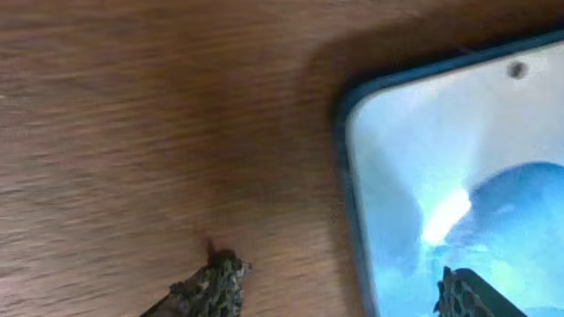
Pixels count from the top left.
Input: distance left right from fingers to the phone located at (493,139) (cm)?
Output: right by 3.1 cm
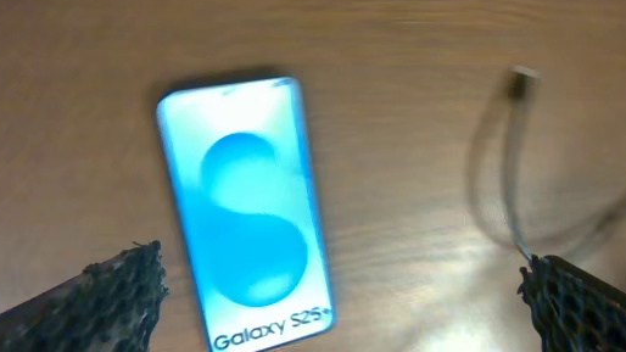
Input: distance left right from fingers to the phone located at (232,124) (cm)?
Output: left by 6.6 cm
